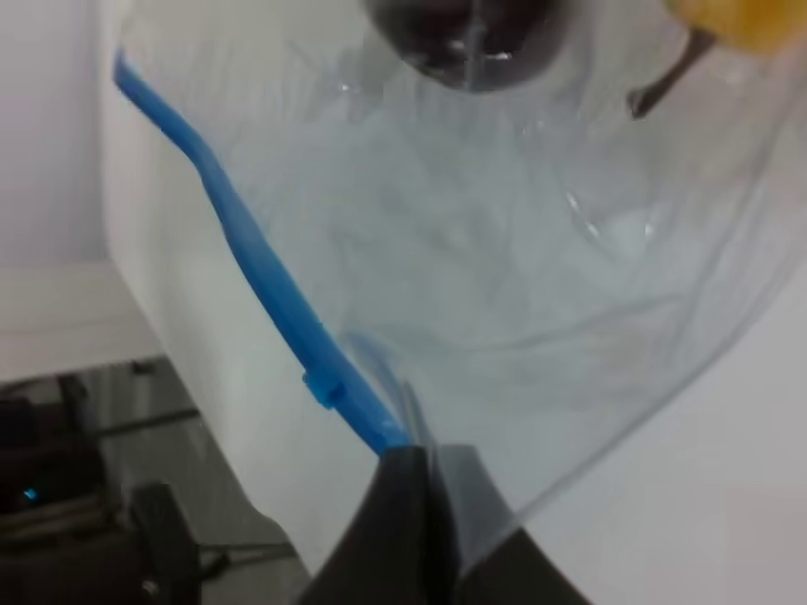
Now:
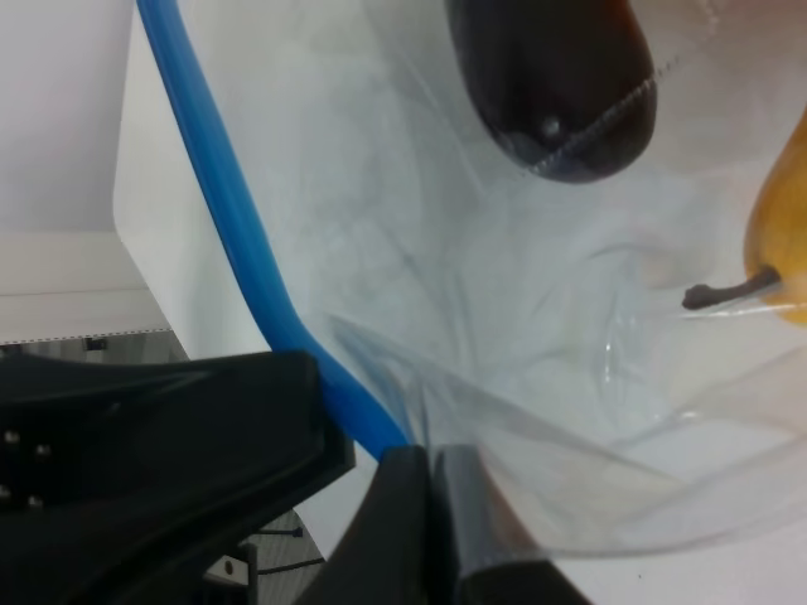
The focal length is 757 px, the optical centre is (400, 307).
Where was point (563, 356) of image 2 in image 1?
[491, 355]
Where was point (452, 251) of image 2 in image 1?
[386, 257]
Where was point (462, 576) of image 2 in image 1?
on the gripper
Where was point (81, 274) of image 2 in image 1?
[103, 302]
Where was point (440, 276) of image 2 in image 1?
[379, 283]
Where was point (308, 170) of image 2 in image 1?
[259, 186]
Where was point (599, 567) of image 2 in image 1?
hidden
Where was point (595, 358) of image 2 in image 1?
[519, 356]
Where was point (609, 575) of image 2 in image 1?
hidden
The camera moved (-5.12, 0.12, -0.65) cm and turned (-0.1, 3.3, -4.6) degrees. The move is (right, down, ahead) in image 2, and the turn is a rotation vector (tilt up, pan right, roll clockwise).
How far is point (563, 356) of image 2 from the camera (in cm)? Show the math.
In image 1: (491, 355)
Lens distortion: small
Without the rotation = (491, 355) rotated by (0.1, -3.3, 4.6) degrees = (443, 359)
Disparity in x = 443 - 563 = -120 px
Pixels from centre = 443 - 400 = 43 px
Depth = (focal length · move right - pixels from centre · move ahead) / disparity = (757 · (-5.12) - 43 · (-0.65)) / (-120) = (-3875.84 - (-27.95)) / (-120) = -3847.89 / (-120) = 32.1 cm
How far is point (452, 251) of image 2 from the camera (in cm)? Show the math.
In image 1: (386, 257)
Lens distortion: small
Without the rotation = (386, 257) rotated by (0.1, -3.3, 4.6) degrees = (346, 253)
Disparity in x = 346 - 452 = -106 px
Pixels from centre = 346 - 400 = -54 px
Depth = (focal length · move right - pixels from centre · move ahead) / disparity = (757 · (-5.12) - (-54) · (-0.65)) / (-106) = (-3875.84 - 35.1) / (-106) = -3910.94 / (-106) = 36.9 cm
